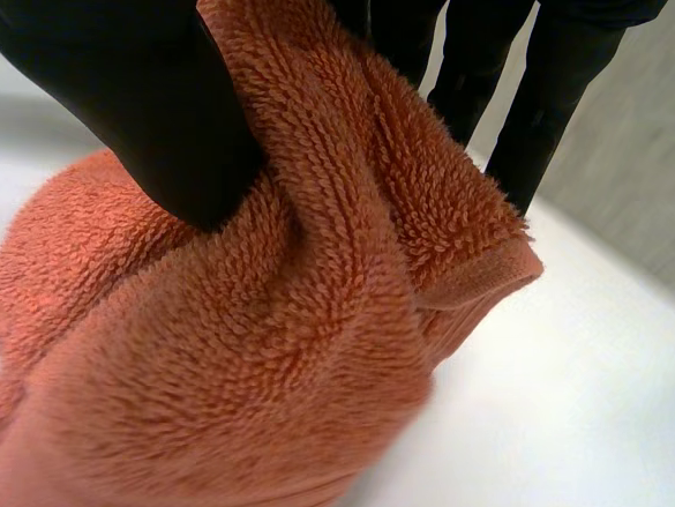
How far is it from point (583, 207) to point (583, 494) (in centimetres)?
45.7

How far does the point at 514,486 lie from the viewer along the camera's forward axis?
24.8cm

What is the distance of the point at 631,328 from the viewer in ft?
1.536

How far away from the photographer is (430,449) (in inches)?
9.55

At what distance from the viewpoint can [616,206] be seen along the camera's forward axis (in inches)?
23.43

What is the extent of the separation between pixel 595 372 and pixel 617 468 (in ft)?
0.311

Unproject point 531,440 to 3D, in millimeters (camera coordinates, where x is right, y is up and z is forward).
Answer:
(120, -116, 280)

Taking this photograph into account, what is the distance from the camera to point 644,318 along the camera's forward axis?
0.502 m

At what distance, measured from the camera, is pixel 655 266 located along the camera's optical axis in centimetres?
57.8

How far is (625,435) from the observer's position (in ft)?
1.054

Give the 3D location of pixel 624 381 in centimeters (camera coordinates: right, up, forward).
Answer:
(24.2, -10.8, 37.8)

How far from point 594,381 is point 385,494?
235 millimetres

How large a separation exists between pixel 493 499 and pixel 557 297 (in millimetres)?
268

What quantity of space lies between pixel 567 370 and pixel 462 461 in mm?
160

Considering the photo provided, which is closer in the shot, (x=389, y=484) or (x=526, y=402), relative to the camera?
(x=389, y=484)

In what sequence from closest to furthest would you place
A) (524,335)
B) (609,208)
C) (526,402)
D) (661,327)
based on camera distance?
(526,402), (524,335), (661,327), (609,208)

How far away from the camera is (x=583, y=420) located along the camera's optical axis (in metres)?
0.315

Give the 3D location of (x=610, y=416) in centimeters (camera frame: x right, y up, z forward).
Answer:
(20.2, -12.0, 33.3)

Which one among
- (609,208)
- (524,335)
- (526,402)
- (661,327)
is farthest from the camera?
(609,208)

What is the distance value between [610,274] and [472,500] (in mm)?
449

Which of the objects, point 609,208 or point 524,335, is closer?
point 524,335

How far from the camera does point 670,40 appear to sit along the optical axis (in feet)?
1.726

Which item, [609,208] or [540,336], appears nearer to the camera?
[540,336]
